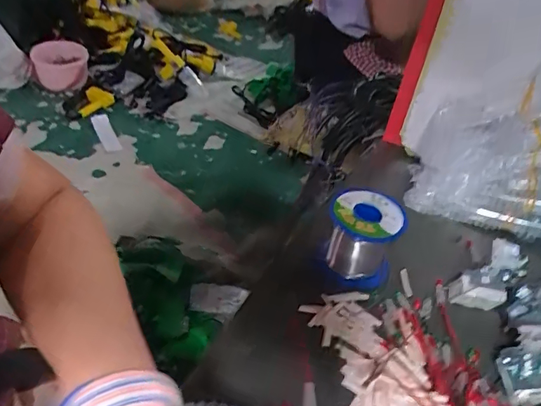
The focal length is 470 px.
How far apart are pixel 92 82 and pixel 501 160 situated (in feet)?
7.02

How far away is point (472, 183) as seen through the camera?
46.9 centimetres

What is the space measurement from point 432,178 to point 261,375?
282 millimetres

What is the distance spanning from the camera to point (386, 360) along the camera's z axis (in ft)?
1.16

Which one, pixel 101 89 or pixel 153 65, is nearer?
pixel 101 89

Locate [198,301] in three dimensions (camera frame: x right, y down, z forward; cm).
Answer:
(-15.5, 21.2, 100.9)

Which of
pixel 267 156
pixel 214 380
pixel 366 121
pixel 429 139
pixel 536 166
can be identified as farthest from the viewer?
pixel 267 156

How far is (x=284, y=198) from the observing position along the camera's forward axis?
1.75 m

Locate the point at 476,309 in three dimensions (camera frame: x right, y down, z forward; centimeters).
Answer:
(18.3, 9.4, 41.5)

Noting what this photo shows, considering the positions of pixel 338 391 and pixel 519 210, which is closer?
pixel 338 391

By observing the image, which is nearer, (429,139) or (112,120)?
(429,139)

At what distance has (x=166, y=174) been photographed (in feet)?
6.02

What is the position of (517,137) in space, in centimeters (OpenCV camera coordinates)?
(23.1, -6.1, 43.8)

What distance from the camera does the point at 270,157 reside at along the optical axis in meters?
1.94

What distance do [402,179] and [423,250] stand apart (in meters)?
0.10

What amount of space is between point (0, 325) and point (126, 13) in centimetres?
260.0

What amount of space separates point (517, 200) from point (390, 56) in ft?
1.99

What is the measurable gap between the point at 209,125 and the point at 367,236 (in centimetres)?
184.1

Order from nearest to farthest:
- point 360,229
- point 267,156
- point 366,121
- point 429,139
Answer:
1. point 360,229
2. point 429,139
3. point 366,121
4. point 267,156

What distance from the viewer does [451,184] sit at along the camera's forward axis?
479mm

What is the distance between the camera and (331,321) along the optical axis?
0.38 m

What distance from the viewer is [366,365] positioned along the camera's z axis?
0.35 meters

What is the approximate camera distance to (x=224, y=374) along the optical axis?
0.34 metres
